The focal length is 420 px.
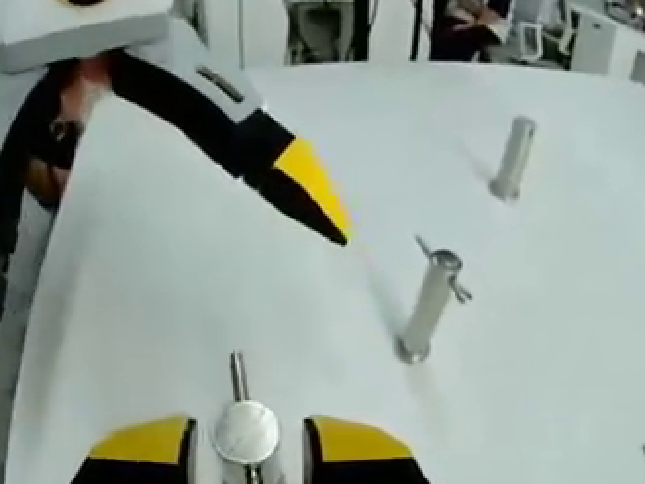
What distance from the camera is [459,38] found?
80.38 inches

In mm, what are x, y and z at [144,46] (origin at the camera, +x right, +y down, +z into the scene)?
(-75, -88, 158)

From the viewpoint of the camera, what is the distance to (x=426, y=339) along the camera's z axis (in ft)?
0.622

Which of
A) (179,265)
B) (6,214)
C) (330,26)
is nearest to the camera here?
(6,214)

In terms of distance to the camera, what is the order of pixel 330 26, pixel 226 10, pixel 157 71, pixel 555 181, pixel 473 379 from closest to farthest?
pixel 157 71
pixel 473 379
pixel 555 181
pixel 226 10
pixel 330 26

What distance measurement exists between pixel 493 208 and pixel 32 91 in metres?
0.303

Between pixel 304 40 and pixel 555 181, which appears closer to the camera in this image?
pixel 555 181

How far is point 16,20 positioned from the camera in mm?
102

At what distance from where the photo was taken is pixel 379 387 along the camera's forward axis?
0.615 feet

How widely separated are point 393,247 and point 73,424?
0.206 m

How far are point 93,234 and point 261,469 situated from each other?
22.0 centimetres

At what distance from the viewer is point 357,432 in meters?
0.097

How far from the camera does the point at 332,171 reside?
32.6 centimetres

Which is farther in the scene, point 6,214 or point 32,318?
point 32,318

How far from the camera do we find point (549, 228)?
290 mm

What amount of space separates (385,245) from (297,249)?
0.056 meters

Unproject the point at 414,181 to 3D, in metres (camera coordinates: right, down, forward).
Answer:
(0.074, -0.047, 0.323)

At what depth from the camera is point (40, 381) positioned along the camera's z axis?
0.166m

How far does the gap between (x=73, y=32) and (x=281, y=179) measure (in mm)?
104

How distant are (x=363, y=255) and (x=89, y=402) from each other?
6.88 inches

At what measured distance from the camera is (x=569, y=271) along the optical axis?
25.5cm

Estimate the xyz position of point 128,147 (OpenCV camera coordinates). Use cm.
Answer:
(-17.5, -8.8, 34.5)
